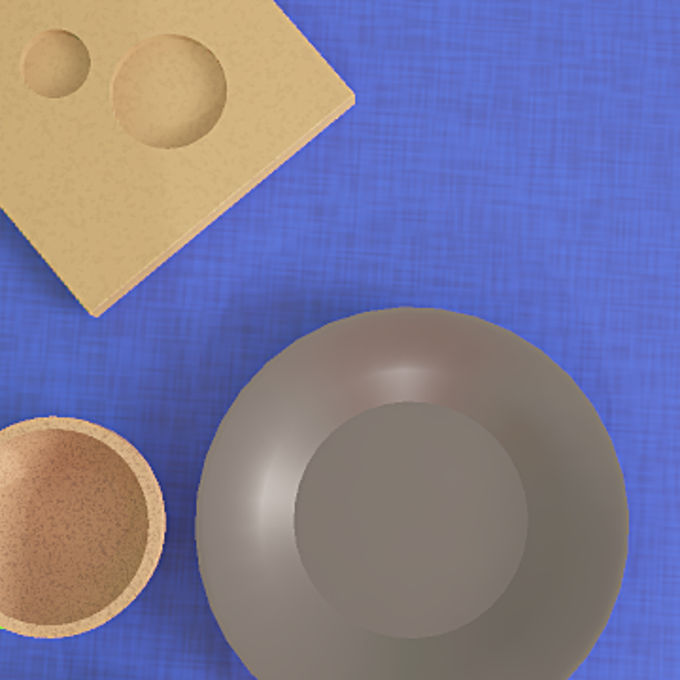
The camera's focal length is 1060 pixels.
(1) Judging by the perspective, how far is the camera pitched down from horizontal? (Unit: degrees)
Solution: 85°
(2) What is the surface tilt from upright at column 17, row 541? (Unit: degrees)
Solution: 50°
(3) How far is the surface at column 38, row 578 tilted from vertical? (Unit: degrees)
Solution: 45°
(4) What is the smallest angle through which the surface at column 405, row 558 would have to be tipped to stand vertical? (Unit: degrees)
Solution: 90°
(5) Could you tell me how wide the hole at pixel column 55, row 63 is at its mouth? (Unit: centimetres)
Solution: 2.9 cm
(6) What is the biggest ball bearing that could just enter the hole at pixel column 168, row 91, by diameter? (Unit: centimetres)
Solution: 4.8 cm
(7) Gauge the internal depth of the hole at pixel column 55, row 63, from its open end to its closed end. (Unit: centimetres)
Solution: 0.5 cm
